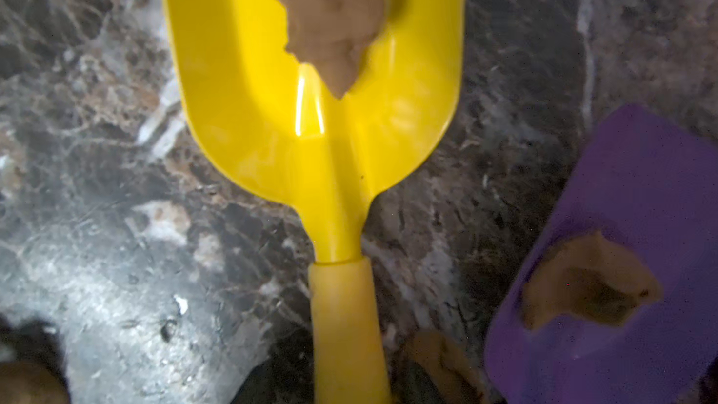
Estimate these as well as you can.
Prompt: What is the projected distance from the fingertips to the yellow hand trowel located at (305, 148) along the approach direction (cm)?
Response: 2.1 cm.

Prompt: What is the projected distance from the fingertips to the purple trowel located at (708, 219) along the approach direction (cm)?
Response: 1.5 cm.

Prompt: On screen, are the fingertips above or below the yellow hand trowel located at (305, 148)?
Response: Below.

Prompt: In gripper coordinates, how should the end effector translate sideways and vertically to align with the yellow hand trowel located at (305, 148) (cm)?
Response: 0.8 cm to the left, then 5.8 cm up.

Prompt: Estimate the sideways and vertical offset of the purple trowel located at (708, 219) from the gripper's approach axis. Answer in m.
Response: 0.102 m to the right, then 0.042 m up.

